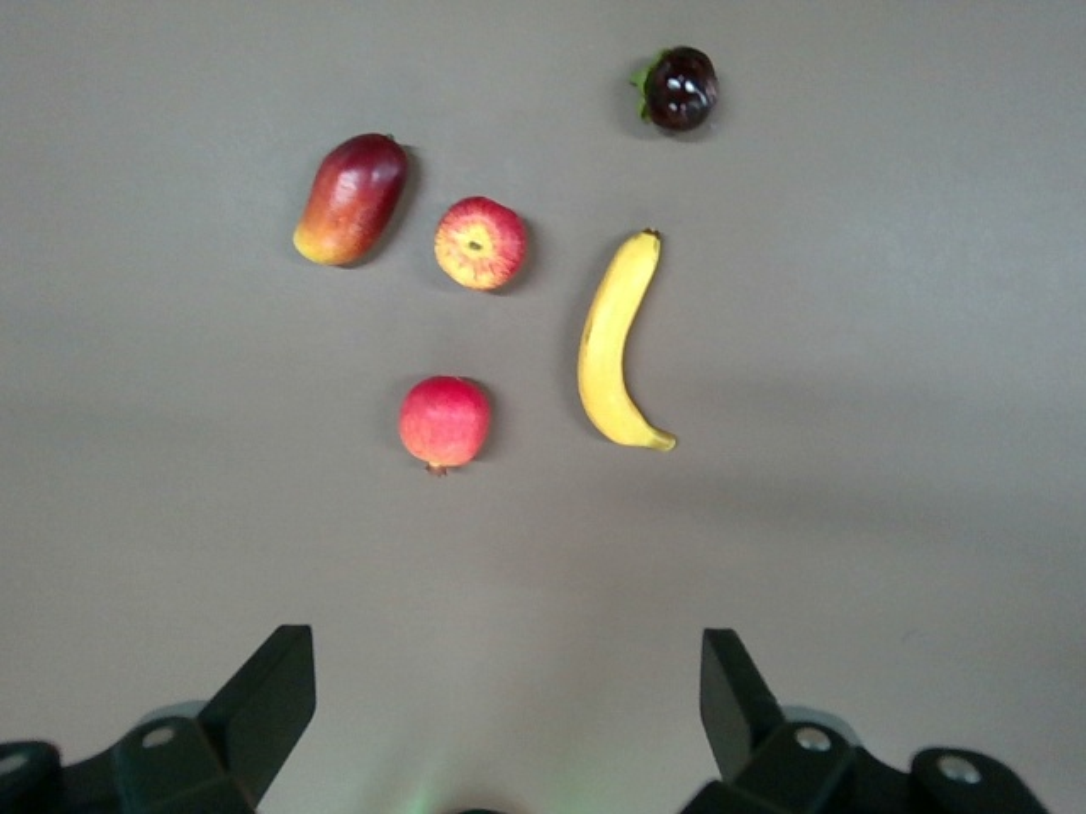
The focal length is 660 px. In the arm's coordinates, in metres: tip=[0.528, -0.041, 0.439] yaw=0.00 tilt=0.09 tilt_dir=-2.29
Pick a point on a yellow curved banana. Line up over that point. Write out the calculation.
Yellow curved banana: at (613, 411)
Going straight down, the gripper lands at: (565, 406)
Gap right in the picture ≈ 0.042 m
Gap up in the picture ≈ 0.000 m
Picture right, in the arm's axes = (cos(yaw), sin(yaw)) = (cos(0.00), sin(0.00)) = (1.000, 0.000)
Picture up, in the arm's axes = (-sin(yaw), cos(yaw)) = (0.000, 1.000)
Move = gap right × picture right + gap up × picture up = 0.042 × (1.000, 0.000) + 0.000 × (0.000, 1.000) = (0.042, 0.000) m
Goal = tip + move = (0.528, -0.041) + (0.042, 0.000) = (0.570, -0.041) m
Length of the move = √(0.042² + 0.000²) = 0.042 m
Already lined up (within 0.02 m)? 0.042 ≥ 0.02, so no
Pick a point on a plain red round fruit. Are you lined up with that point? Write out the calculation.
Plain red round fruit: at (447, 407)
Going straight down, the gripper lands at: (565, 406)
Gap right in the picture ≈ -0.096 m
Gap up in the picture ≈ 0.009 m
Picture right, in the arm's axes = (cos(yaw), sin(yaw)) = (cos(0.00), sin(0.00)) = (1.000, 0.000)
Picture up, in the arm's axes = (-sin(yaw), cos(yaw)) = (0.000, 1.000)
Move = gap right × picture right + gap up × picture up = -0.096 × (1.000, 0.000) + 0.009 × (0.000, 1.000) = (-0.096, 0.009) m
Goal = tip + move = (0.528, -0.041) + (-0.096, 0.009) = (0.432, -0.032) m
Length of the move = √((-0.096)² + 0.009²) = 0.096 m
Lined up (within 0.02 m)? 0.096 ≥ 0.02, so no
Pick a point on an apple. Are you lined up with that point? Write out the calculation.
Apple: at (481, 245)
Going straight down, the gripper lands at: (565, 406)
Gap right in the picture ≈ -0.062 m
Gap up in the picture ≈ 0.140 m
Picture right, in the arm's axes = (cos(yaw), sin(yaw)) = (cos(0.00), sin(0.00)) = (1.000, 0.000)
Picture up, in the arm's axes = (-sin(yaw), cos(yaw)) = (0.000, 1.000)
Move = gap right × picture right + gap up × picture up = -0.062 × (1.000, 0.000) + 0.140 × (0.000, 1.000) = (-0.062, 0.140) m
Goal = tip + move = (0.528, -0.041) + (-0.062, 0.140) = (0.466, 0.099) m
Length of the move = √((-0.062)² + 0.140²) = 0.153 m
Lined up (within 0.02 m)? 0.153 ≥ 0.02, so no
